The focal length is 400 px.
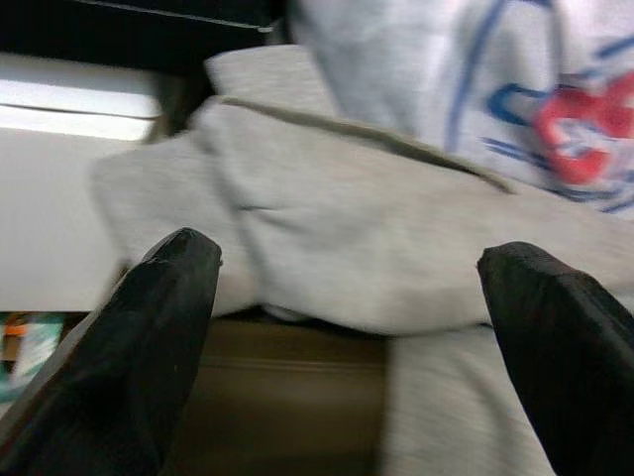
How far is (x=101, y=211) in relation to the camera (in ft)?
0.451

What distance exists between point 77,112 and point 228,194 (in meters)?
0.142

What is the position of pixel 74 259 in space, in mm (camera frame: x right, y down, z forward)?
(-156, 16, 263)

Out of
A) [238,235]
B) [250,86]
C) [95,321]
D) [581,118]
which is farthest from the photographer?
[581,118]

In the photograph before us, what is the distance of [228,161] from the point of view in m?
0.135

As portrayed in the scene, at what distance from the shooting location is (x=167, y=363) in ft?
0.227

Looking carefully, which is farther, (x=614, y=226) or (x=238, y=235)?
(x=614, y=226)

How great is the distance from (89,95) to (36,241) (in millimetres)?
98

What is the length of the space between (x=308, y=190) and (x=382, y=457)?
0.341ft

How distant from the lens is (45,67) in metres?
0.211

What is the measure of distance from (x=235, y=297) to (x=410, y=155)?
0.356 feet

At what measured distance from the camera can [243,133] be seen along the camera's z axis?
0.466ft

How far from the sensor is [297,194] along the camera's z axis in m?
0.136

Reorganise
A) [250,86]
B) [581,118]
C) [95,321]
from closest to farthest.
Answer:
[95,321]
[250,86]
[581,118]

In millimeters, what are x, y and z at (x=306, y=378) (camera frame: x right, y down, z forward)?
(-3, 54, 153)

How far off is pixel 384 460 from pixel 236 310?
0.081 metres

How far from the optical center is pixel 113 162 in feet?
0.483

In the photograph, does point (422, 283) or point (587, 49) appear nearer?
point (422, 283)

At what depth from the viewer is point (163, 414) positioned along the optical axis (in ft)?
0.224

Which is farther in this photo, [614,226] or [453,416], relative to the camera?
[614,226]

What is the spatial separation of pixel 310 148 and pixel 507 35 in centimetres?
13.3

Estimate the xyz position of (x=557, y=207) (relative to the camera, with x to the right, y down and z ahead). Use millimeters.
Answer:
(116, -13, 194)

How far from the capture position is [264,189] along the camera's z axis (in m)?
0.132
